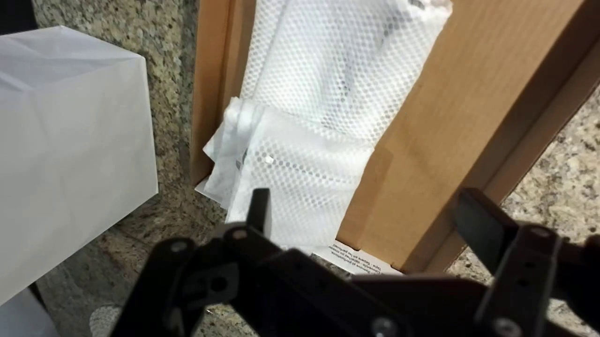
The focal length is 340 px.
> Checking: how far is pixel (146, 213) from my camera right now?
Approx. 55.0cm
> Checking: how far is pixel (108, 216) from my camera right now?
Approx. 49.0cm
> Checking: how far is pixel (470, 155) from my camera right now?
Approx. 33.7cm
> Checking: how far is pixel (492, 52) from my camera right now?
Approx. 28.7cm
